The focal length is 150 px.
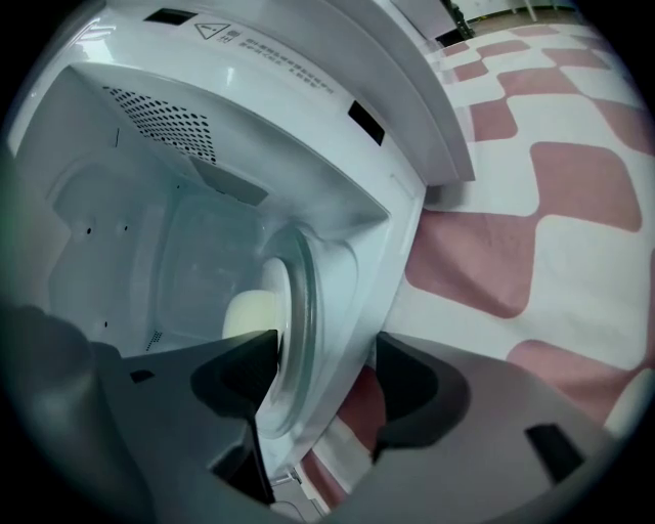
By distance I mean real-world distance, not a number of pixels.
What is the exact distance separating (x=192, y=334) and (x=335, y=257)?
0.333 meters

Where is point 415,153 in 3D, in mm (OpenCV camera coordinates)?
(49, -60, 71)

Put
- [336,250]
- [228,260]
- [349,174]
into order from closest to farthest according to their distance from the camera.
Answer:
1. [349,174]
2. [336,250]
3. [228,260]

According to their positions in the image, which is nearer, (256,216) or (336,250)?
(336,250)

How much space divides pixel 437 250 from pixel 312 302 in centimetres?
9.5

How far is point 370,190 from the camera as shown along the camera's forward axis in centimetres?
6.7

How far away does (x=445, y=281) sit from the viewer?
0.086 m

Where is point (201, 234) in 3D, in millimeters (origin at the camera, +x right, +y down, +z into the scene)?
(-217, -41, 218)

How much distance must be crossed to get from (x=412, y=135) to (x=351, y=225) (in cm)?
6.3

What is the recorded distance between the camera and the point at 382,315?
3.56 inches

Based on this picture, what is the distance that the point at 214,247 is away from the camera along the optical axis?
23.8 cm

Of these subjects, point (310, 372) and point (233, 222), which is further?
point (233, 222)

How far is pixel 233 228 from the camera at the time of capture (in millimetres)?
249

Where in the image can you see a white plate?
(281, 289)

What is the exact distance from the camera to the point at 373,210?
0.078 m

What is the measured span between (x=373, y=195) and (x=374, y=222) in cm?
2.0

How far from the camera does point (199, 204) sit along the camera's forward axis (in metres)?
0.201

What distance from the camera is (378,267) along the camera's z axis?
0.257 ft
